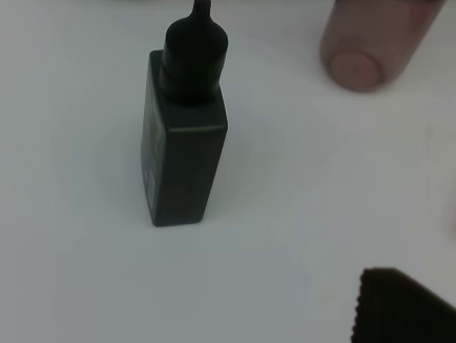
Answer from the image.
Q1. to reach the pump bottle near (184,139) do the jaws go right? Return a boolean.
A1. true

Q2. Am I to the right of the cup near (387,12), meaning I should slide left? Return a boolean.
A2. false

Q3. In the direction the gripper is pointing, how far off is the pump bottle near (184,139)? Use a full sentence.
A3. The axial distance from the jaws to the pump bottle near (184,139) is 20.4 centimetres.

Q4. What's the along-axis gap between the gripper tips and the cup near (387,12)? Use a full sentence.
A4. The gripper's remaining advance to be level with the cup near (387,12) is 32.1 centimetres.

